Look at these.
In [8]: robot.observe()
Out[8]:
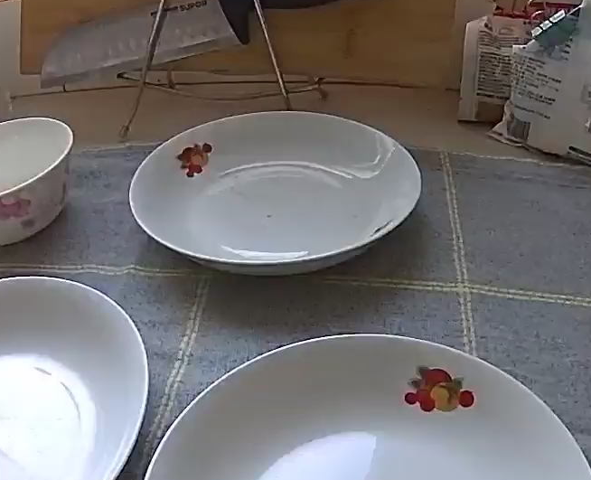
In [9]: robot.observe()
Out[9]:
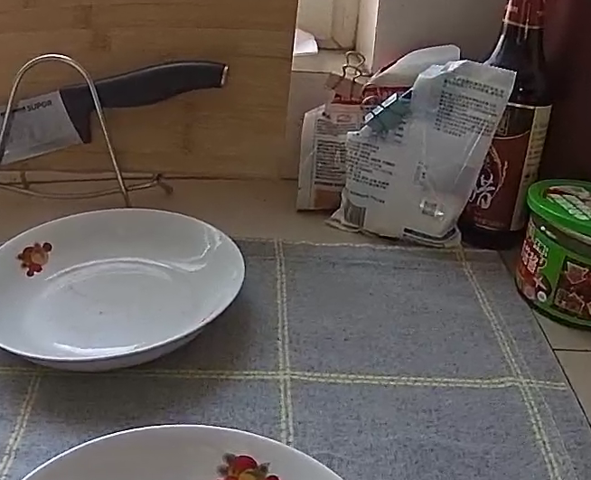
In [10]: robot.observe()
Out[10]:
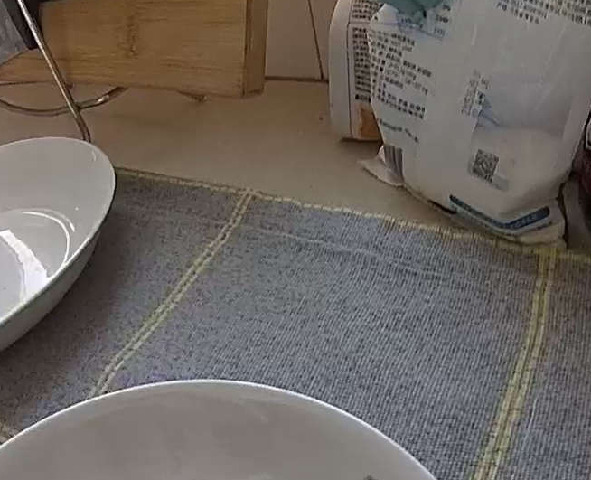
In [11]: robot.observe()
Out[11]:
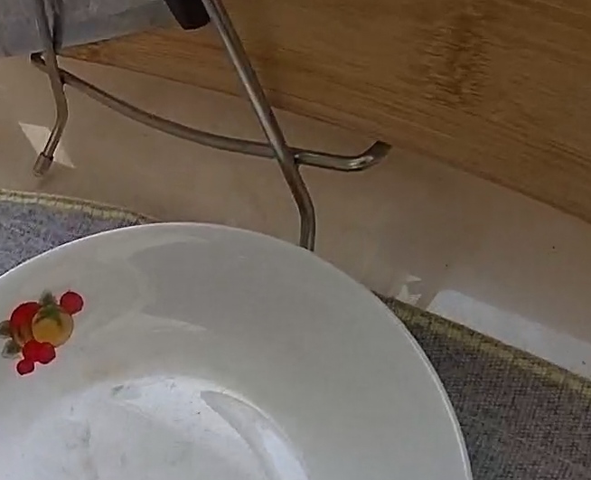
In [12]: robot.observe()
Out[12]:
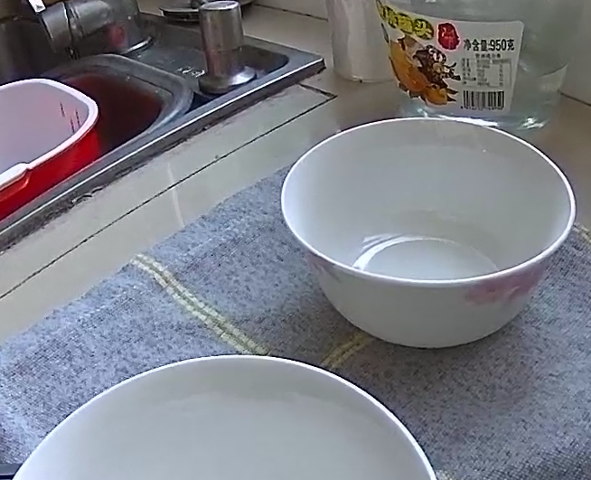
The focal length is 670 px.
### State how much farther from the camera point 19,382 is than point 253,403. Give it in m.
Approximately 0.10 meters

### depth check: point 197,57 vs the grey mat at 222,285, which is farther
Point 197,57

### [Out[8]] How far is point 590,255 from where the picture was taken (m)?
Approximately 0.40 meters

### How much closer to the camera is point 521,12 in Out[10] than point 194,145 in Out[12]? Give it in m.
0.18 meters

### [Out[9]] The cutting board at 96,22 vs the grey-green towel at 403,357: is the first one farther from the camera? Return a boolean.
True

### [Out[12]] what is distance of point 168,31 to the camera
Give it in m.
Approximately 0.58 meters

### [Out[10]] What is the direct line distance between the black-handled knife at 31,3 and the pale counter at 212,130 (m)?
Approximately 0.13 meters

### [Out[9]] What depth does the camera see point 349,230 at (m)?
Approximately 0.56 meters

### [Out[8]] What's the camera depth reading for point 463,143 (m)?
Approximately 0.52 meters

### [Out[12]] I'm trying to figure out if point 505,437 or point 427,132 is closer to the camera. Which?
Point 505,437

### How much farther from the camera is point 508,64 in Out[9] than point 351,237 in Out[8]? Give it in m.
0.08 meters

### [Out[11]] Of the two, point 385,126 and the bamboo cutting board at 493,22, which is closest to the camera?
The bamboo cutting board at 493,22

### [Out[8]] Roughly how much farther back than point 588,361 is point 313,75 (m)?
Approximately 0.17 meters

